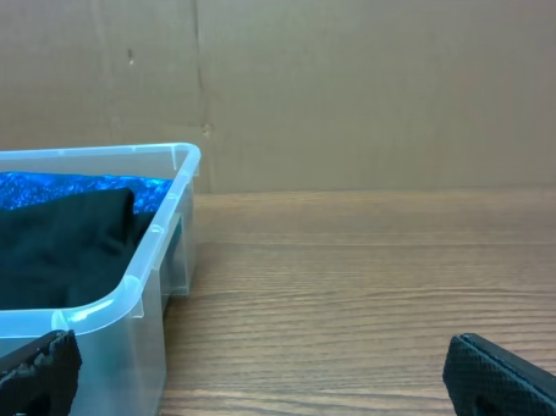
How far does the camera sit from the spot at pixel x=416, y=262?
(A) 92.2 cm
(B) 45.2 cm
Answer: B
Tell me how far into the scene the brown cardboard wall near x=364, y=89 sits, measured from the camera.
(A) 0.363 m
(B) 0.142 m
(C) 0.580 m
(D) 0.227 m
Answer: C
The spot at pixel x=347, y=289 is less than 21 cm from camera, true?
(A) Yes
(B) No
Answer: B
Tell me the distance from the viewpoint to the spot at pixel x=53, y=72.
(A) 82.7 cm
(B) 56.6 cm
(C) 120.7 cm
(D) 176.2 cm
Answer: B
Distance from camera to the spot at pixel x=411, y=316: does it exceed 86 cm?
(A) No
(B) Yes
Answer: A
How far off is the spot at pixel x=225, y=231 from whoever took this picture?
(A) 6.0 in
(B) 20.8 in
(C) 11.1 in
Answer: B
